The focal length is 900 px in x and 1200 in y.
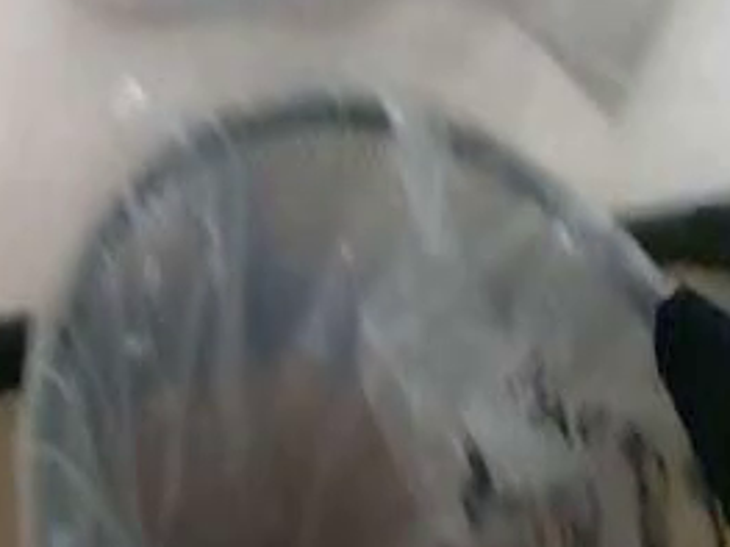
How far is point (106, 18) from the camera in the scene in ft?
1.44

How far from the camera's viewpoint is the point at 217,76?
488 millimetres

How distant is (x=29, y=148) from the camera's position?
0.47 m

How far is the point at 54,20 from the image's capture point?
0.43 meters

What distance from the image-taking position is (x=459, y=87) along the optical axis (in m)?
0.56

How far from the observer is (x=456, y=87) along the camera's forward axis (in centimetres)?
56.4

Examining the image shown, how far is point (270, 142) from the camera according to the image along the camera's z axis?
0.34 m

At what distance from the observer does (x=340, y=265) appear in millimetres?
362
